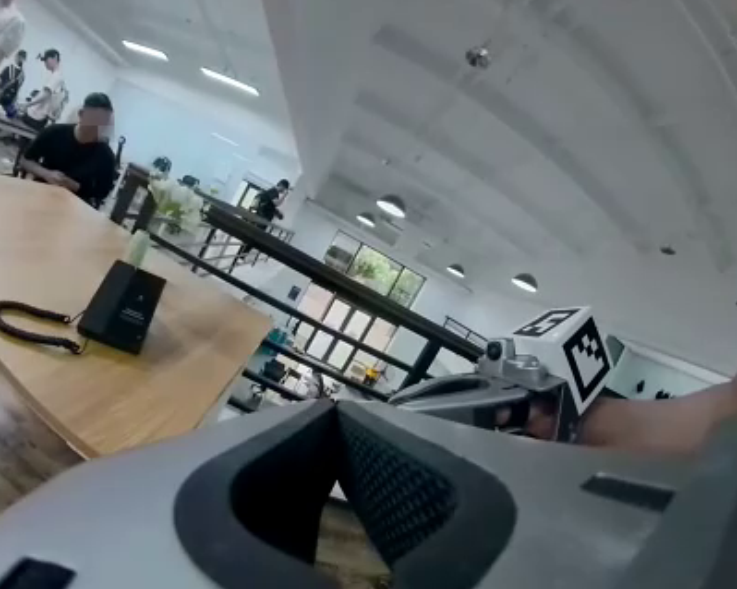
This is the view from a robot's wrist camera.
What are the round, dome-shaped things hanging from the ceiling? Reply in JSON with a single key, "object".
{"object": "pendant lamps"}
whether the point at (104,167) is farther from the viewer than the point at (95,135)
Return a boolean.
True
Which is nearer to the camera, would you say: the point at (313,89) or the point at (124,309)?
The point at (124,309).
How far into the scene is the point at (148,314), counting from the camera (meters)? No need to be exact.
0.44 metres.
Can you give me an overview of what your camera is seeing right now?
I'm looking at a tilted view of a bright, open indoor space with white walls and ceiling, a wooden table on the left and a dark railing beyond it. A black box with a coiled cord sits on the table, and several people are in the background, including one seated in a black top. My gripper fills the bottom of the view, and part of someone's arm and another device with black-and-white square markers are on the right.
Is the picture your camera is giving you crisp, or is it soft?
It's somewhat soft, with fine details in the background blurred.
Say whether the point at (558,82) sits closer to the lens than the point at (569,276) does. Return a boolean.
True
